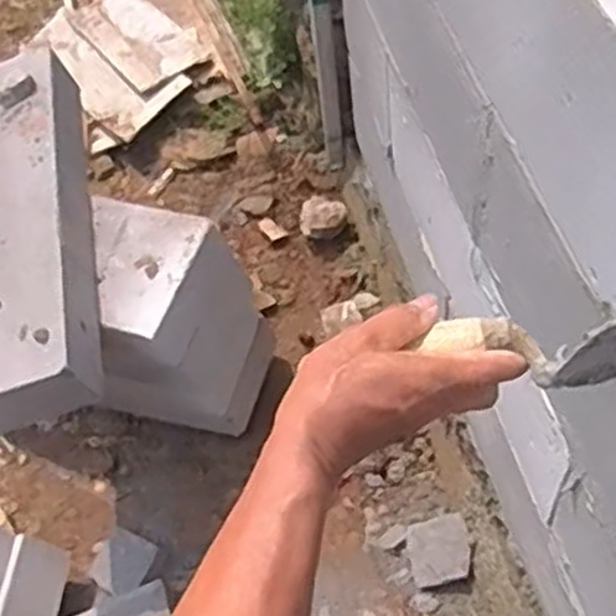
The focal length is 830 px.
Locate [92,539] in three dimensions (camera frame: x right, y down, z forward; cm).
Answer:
(-36.1, 39.1, 142.6)

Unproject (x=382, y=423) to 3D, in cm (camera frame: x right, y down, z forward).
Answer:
(3.9, 6.1, 43.3)

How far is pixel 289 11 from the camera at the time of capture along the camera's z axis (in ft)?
5.760

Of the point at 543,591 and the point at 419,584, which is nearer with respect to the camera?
the point at 543,591

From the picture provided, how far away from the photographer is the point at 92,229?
1.232 m

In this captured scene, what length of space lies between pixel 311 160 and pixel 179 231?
608 mm

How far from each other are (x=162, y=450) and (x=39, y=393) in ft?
1.567

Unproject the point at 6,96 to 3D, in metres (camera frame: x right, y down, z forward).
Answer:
(-0.443, -0.313, 1.263)

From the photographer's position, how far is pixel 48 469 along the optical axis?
1504 mm

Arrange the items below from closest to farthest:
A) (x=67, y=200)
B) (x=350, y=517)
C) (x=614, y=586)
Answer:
1. (x=614, y=586)
2. (x=67, y=200)
3. (x=350, y=517)

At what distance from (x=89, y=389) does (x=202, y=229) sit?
0.923 feet

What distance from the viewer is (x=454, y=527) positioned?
130.2 cm

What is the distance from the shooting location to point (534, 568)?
0.998m

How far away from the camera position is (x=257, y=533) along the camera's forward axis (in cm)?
40.0

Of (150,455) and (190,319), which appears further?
(150,455)

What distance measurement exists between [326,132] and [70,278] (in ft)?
2.454

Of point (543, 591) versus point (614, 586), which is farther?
point (543, 591)

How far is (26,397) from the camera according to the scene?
1.038 meters

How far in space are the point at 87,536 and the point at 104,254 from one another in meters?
0.518

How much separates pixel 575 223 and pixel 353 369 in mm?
271

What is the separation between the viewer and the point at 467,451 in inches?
47.91

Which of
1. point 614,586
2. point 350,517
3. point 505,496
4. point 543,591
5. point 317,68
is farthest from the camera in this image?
point 317,68

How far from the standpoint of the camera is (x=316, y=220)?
1.618 m
